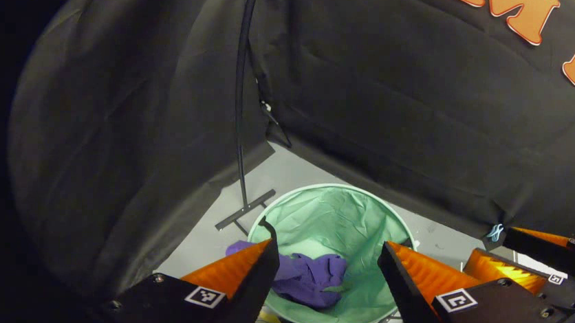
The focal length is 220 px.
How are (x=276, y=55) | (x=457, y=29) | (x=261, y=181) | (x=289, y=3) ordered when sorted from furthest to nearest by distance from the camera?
(x=261, y=181)
(x=276, y=55)
(x=289, y=3)
(x=457, y=29)

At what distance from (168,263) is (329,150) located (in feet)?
2.894

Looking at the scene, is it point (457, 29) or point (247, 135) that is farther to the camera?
point (247, 135)

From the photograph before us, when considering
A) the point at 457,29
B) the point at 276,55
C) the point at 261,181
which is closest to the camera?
the point at 457,29

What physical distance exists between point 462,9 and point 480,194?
82.5 cm

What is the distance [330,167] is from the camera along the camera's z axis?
0.931 meters

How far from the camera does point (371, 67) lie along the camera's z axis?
573mm

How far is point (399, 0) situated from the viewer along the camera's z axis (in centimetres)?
37.8

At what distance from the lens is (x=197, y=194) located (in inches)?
33.32

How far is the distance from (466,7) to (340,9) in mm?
370

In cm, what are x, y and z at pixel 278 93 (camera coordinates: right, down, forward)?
(-4.2, -29.9, 82.0)

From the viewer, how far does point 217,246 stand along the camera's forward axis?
77.0cm

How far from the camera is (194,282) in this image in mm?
89

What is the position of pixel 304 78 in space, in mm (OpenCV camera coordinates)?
(49, -328, 719)

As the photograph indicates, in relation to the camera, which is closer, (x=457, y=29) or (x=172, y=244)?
(x=457, y=29)

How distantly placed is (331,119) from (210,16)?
24.10 inches

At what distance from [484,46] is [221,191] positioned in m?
1.113

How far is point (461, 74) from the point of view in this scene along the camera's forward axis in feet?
1.419

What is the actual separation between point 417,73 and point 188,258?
1091mm

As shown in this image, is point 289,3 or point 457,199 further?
point 457,199

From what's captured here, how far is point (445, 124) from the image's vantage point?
56.6 cm

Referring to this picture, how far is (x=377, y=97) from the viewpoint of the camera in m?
0.632

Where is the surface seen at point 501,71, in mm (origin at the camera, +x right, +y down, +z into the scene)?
(589, -297, 346)
